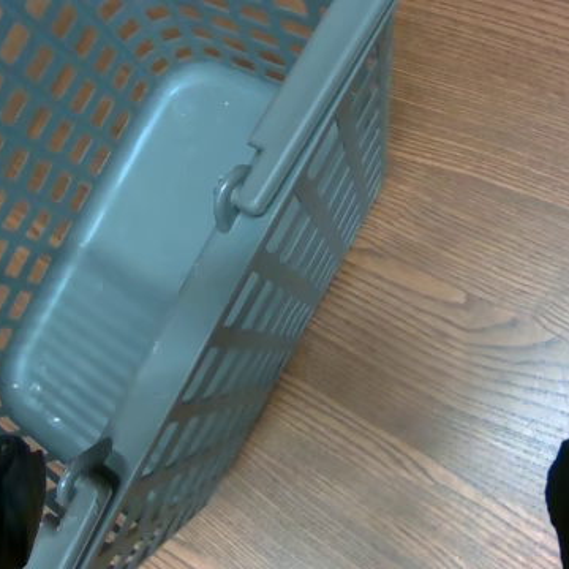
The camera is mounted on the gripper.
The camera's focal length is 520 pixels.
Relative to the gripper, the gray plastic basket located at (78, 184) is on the left.
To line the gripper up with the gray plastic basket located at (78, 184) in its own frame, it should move 17.7 cm left and 4.3 cm down.
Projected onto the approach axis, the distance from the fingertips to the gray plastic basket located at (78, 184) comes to 36.5 cm.
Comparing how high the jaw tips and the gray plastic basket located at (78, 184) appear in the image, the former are lower.
